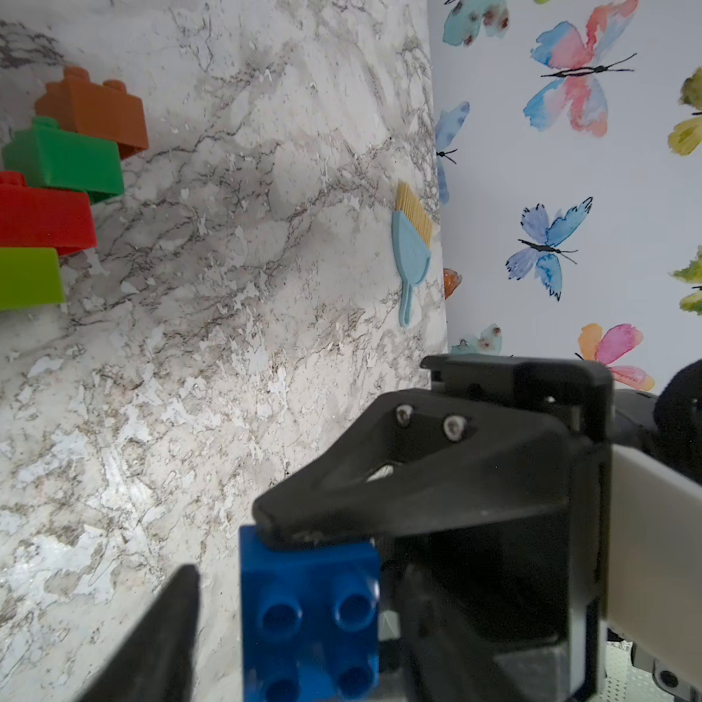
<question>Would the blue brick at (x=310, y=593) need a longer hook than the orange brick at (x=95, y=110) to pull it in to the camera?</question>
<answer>no</answer>
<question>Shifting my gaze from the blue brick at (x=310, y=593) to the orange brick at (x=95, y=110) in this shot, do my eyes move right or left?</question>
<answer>left</answer>
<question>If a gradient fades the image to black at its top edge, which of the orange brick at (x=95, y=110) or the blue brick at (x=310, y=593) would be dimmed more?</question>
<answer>the orange brick</answer>
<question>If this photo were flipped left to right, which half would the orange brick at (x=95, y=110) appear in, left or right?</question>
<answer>right</answer>
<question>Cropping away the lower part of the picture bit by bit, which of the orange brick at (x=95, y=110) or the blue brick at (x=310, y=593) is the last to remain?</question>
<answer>the orange brick</answer>
